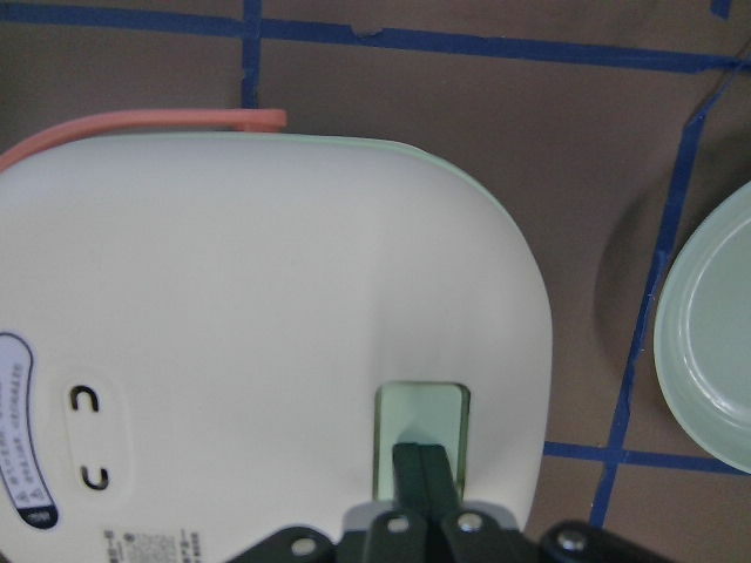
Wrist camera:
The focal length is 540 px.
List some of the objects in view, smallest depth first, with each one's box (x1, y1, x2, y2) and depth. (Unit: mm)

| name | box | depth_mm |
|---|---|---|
| pink plastic handle | [0, 109, 286, 172] | 170 |
| light green plate | [655, 183, 751, 473] | 312 |

